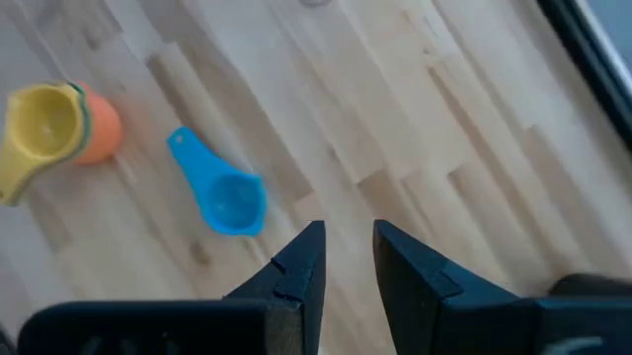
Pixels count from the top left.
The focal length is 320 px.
Annotating this image, I draw a line starting at the gripper and ending at the light blue cup at pixel [229, 191]. Does it head right or left?
Options: left | right

left

Holding the light blue cup at pixel [229, 191] still, which way must the gripper be shifted, left or right as the camera sees it, to end up at the light blue cup at pixel [229, 191]?
Options: left | right

left

Which side of the frame, left or right, holds the yellow cup at pixel [44, 124]?
Options: left | right

left

